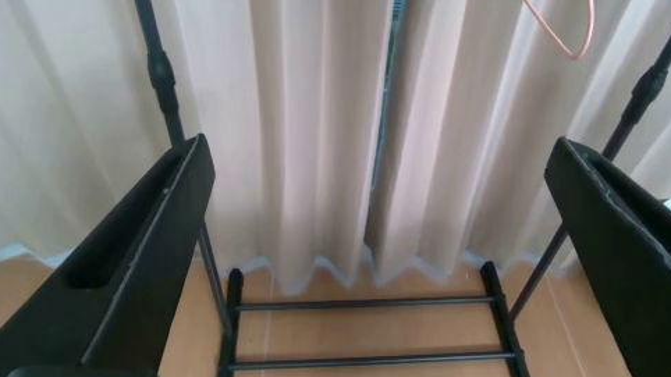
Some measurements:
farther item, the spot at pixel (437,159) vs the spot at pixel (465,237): The spot at pixel (465,237)
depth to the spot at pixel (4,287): 4ft
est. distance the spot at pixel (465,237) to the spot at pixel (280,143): 2ft
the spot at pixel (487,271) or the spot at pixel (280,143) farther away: The spot at pixel (487,271)
